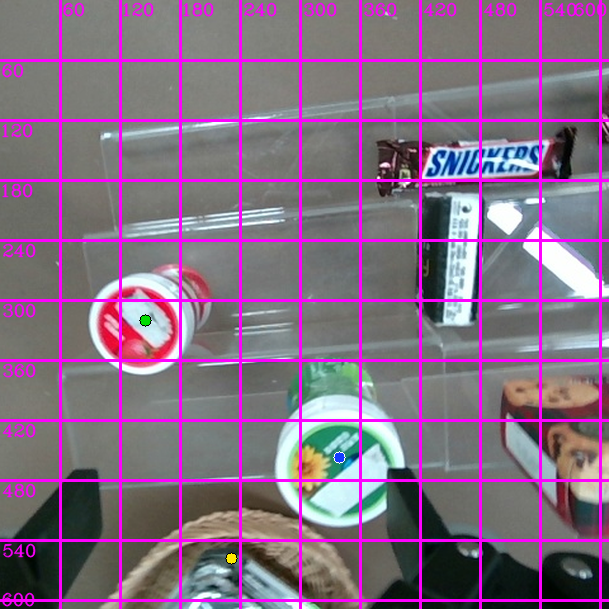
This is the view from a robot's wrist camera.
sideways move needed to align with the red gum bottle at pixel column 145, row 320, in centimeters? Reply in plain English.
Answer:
Compared with the fingertips, the red gum bottle at pixel column 145, row 320 sits off to the side by 6.2 centimetres left.
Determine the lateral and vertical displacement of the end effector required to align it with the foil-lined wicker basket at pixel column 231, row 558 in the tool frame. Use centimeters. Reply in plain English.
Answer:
Relative to where the gripper currently aims, the foil-lined wicker basket at pixel column 231, row 558 lies 2.8 centimetres left and 18.8 centimetres down.
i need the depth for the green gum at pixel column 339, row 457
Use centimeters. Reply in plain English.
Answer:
Relative to the camera, the green gum at pixel column 339, row 457 sits at a depth of 20.7 centimetres.
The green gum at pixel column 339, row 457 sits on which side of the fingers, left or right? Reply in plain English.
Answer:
To line up with the green gum at pixel column 339, row 457, the gripper must shift right.
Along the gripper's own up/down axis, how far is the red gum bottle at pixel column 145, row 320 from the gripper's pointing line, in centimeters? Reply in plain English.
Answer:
Looking through the wrist camera, the vertical separation between the gripper's forward line and the red gum bottle at pixel column 145, row 320 is 3.1 centimetres up.
